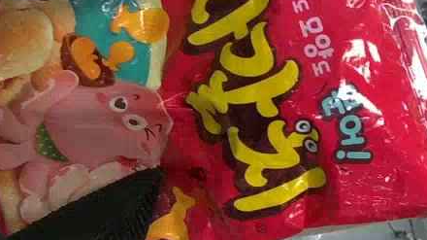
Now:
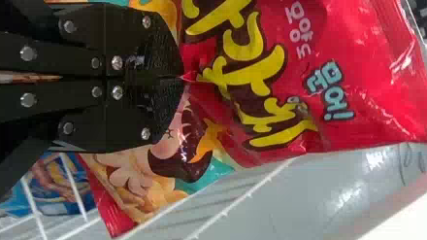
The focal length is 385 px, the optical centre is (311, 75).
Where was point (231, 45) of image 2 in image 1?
moved
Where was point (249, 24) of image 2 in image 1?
moved
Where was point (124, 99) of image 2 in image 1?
out of view
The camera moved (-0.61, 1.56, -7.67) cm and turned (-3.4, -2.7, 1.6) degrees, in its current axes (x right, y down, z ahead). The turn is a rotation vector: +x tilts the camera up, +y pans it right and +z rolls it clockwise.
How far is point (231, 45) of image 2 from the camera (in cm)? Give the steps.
In image 1: it moved, so can't triangulate
Depth ≈ 17.5 cm
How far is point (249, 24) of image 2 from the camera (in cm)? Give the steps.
In image 1: it moved, so can't triangulate
Depth ≈ 16.9 cm
